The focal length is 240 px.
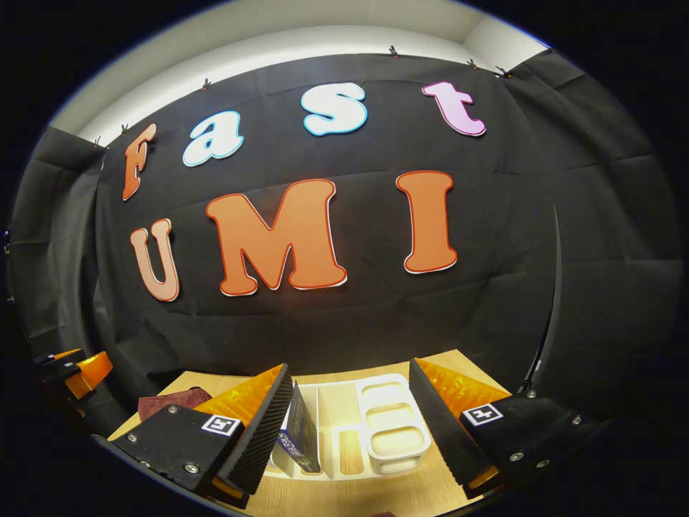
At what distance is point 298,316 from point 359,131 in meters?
0.583

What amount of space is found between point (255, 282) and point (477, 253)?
62.5cm

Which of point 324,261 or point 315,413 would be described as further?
point 324,261

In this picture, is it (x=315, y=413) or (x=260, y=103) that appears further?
(x=260, y=103)

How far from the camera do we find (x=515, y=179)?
1.774 ft

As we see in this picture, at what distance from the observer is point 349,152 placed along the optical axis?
0.517 m

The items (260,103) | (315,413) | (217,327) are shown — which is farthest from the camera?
(217,327)

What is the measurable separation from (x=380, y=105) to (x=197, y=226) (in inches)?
24.62

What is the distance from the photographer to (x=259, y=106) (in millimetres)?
485

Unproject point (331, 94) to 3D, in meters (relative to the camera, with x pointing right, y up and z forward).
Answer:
(-0.031, 0.522, 0.490)

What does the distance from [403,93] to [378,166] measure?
30.4 centimetres

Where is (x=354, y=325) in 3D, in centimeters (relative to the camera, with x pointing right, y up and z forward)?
(3.0, -21.4, 62.6)

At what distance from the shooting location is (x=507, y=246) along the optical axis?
1.894ft

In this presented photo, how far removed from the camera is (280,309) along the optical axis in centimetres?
59.9

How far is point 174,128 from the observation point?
46.7 centimetres

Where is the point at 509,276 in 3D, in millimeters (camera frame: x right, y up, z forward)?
(528, -59, 597)

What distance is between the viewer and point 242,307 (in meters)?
0.595

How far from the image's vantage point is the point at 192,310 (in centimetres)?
59.3

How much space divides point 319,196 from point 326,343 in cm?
46.6

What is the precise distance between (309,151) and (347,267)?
1.129 ft

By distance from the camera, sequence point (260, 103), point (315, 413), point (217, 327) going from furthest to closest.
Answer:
point (217, 327) → point (260, 103) → point (315, 413)

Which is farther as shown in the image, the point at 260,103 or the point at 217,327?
the point at 217,327

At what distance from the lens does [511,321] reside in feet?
2.038
